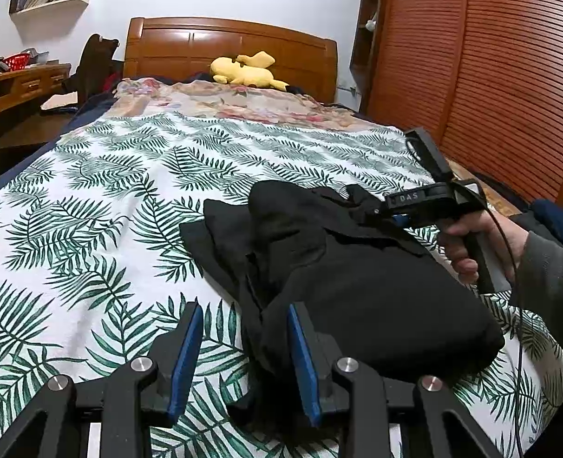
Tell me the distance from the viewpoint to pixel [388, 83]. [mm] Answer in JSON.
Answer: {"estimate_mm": 1495}
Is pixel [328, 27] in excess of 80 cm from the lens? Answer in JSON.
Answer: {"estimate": true}
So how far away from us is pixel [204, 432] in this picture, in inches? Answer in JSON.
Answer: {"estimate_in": 5}
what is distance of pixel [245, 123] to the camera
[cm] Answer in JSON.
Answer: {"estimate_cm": 88}
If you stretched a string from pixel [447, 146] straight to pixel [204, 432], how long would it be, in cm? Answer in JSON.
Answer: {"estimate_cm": 138}
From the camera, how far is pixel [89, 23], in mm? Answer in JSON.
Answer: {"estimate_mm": 1191}
